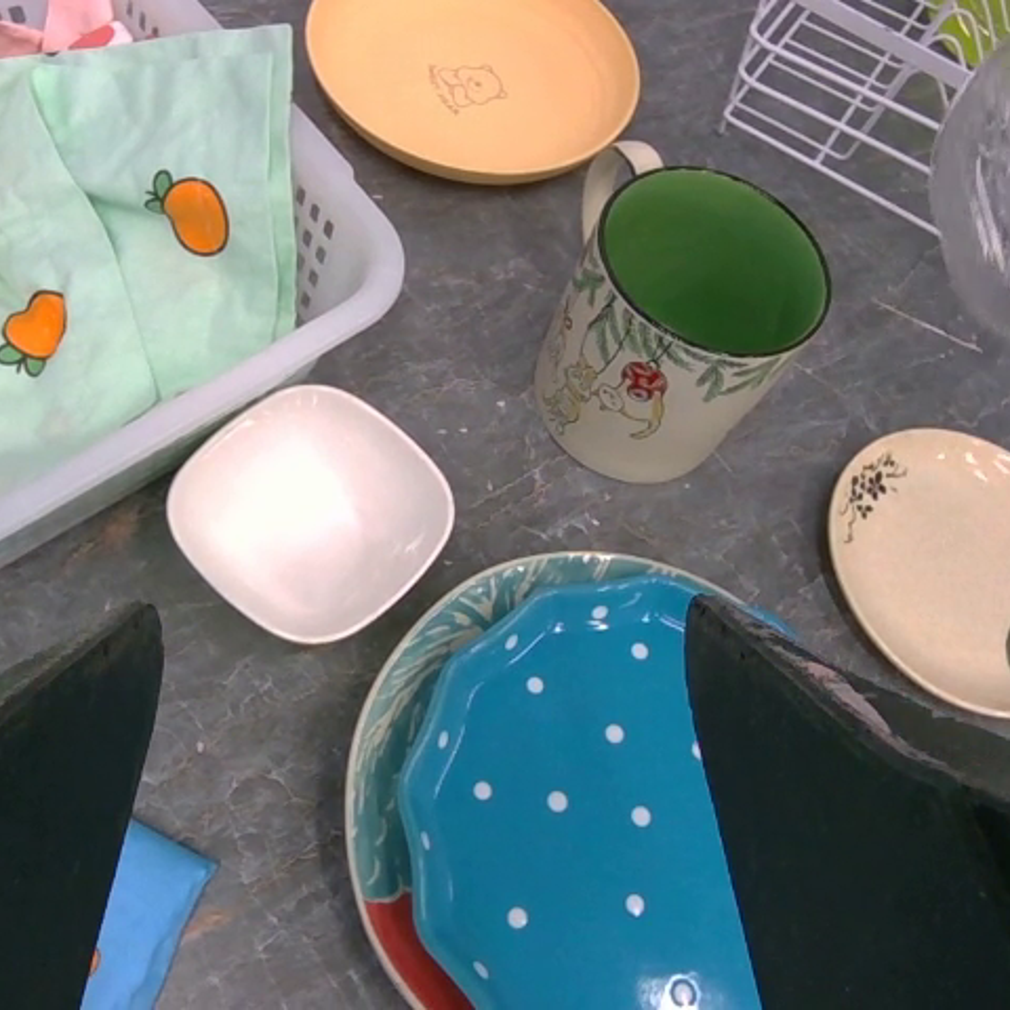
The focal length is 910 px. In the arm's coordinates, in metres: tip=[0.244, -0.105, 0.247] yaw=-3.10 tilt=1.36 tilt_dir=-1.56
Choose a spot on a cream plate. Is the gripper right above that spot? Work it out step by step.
Cream plate: at (971, 567)
Spot straight below the gripper: (343, 818)
Offset right in the image ≈ 0.312 m
Offset up in the image ≈ 0.128 m
Image right, in the arm's axes = (cos(yaw), sin(yaw)) = (cos(-3.10), sin(-3.10)) = (-0.999, -0.042)
Image up, in the arm's axes = (-sin(yaw), cos(yaw)) = (0.042, -0.999)
Move = offset right × image right + offset up × image up = 0.312 × (-0.999, -0.042) + 0.128 × (0.042, -0.999) = (-0.306, -0.141) m
Goal = tip + move = (0.244, -0.105) + (-0.306, -0.141) = (-0.062, -0.246) m
Distance to move = √((-0.306)² + (-0.141)²) = 0.337 m
Lined up (within 0.02 m)? 0.337 ≥ 0.02, so no
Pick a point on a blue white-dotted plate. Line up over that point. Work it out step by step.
Blue white-dotted plate: at (575, 889)
Spot straight below the gripper: (343, 818)
Offset right in the image ≈ 0.087 m
Offset up in the image ≈ -0.024 m
Image right, in the arm's axes = (cos(yaw), sin(yaw)) = (cos(-3.10), sin(-3.10)) = (-0.999, -0.042)
Image up, in the arm's axes = (-sin(yaw), cos(yaw)) = (0.042, -0.999)
Move = offset right × image right + offset up × image up = 0.087 × (-0.999, -0.042) + (-0.024) × (0.042, -0.999) = (-0.088, 0.020) m
Goal = tip + move = (0.244, -0.105) + (-0.088, 0.020) = (0.156, -0.085) m
Distance to move = √((-0.088)² + 0.020²) = 0.090 m
Already lined up (within 0.02 m)? 0.090 ≥ 0.02, so no
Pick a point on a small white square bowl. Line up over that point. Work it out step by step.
Small white square bowl: at (308, 495)
Spot straight below the gripper: (343, 818)
Offset right in the image ≈ -0.020 m
Offset up in the image ≈ 0.136 m
Image right, in the arm's axes = (cos(yaw), sin(yaw)) = (cos(-3.10), sin(-3.10)) = (-0.999, -0.042)
Image up, in the arm's axes = (-sin(yaw), cos(yaw)) = (0.042, -0.999)
Move = offset right × image right + offset up × image up = -0.020 × (-0.999, -0.042) + 0.136 × (0.042, -0.999) = (0.026, -0.135) m
Goal = tip + move = (0.244, -0.105) + (0.026, -0.135) = (0.270, -0.240) m
Distance to move = √(0.026² + (-0.135)²) = 0.137 m
Already lined up (within 0.02 m)? 0.137 ≥ 0.02, so no
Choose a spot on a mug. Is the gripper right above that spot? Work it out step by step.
Mug: at (697, 293)
Spot straight below the gripper: (343, 818)
Offset right in the image ≈ 0.160 m
Offset up in the image ≈ 0.240 m
Image right, in the arm's axes = (cos(yaw), sin(yaw)) = (cos(-3.10), sin(-3.10)) = (-0.999, -0.042)
Image up, in the arm's axes = (-sin(yaw), cos(yaw)) = (0.042, -0.999)
Move = offset right × image right + offset up × image up = 0.160 × (-0.999, -0.042) + 0.240 × (0.042, -0.999) = (-0.150, -0.246) m
Goal = tip + move = (0.244, -0.105) + (-0.150, -0.246) = (0.094, -0.351) m
Distance to move = √((-0.150)² + (-0.246)²) = 0.288 m
Lined up (within 0.02 m)? 0.288 ≥ 0.02, so no
